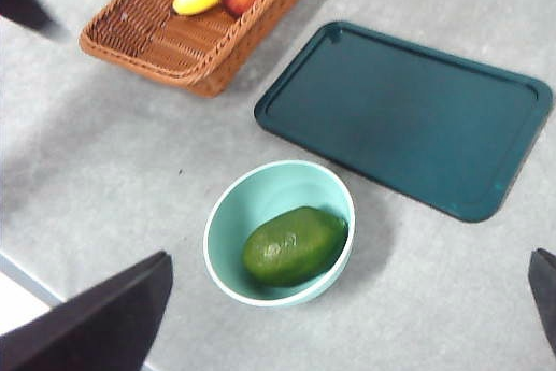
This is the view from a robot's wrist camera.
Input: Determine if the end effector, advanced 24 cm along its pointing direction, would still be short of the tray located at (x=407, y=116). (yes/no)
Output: Yes
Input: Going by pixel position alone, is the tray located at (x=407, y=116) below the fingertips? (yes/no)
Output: No
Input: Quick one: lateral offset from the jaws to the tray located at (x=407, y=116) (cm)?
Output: Right 5 cm
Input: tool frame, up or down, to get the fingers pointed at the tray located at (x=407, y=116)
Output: Down
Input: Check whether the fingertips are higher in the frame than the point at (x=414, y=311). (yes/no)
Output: Yes
